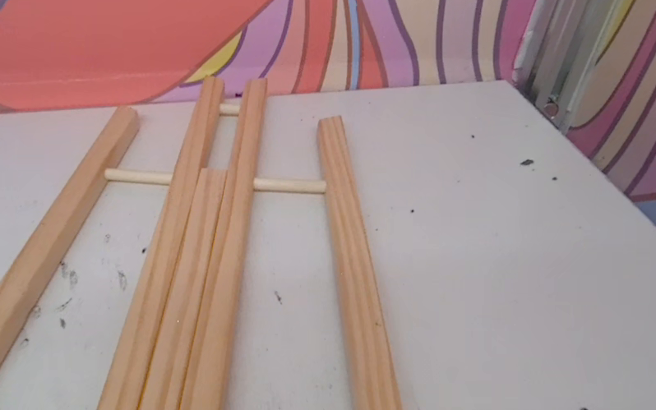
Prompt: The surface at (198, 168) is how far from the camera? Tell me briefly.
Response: Close to 32.0cm.

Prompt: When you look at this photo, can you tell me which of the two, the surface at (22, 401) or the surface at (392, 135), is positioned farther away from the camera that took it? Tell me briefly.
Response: The surface at (392, 135), by depth.

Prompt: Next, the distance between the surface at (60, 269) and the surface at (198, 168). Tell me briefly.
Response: Around 9.9cm, point to point.

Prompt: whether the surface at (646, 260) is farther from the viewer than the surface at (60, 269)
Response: yes

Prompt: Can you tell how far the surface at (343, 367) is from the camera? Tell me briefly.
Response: Depth: 23.0cm.

